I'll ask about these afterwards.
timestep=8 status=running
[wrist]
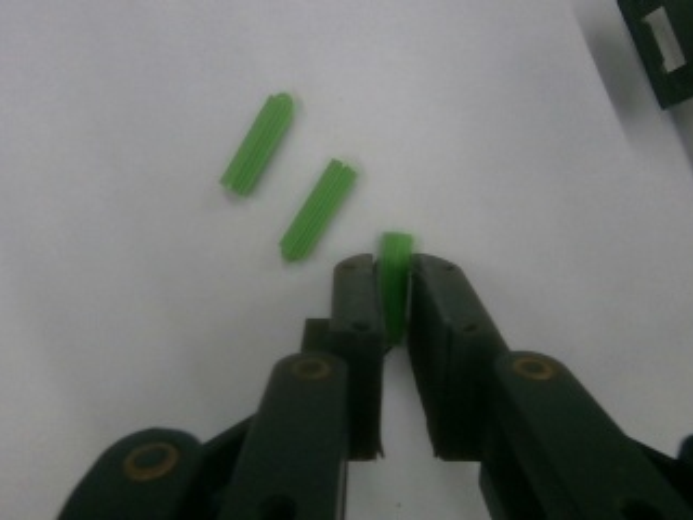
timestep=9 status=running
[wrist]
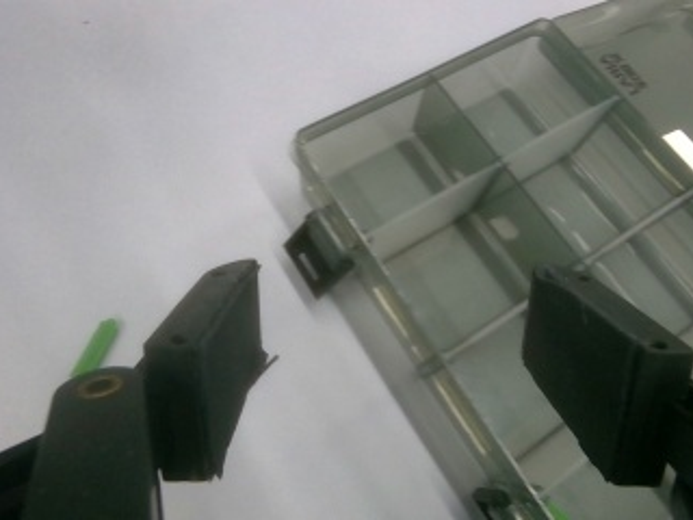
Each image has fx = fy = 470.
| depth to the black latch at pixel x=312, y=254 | 18.4cm |
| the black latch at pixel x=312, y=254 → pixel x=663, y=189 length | 14.8cm |
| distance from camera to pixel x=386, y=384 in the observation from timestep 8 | 10.8cm |
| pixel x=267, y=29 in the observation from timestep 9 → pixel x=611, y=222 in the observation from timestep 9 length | 19.6cm |
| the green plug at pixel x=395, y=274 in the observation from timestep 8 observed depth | 9.6cm |
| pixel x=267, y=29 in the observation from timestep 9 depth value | 24.5cm |
